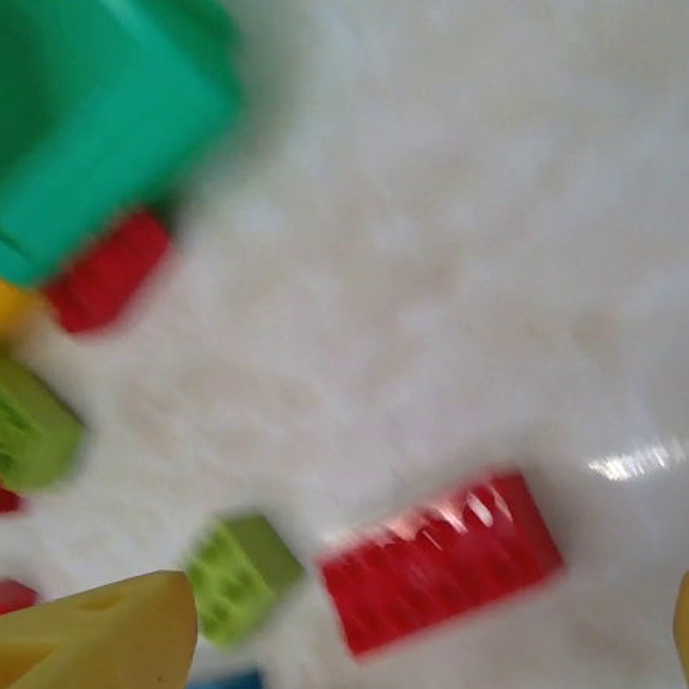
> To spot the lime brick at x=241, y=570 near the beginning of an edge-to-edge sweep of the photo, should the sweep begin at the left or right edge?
left
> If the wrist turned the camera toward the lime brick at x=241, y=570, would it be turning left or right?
left
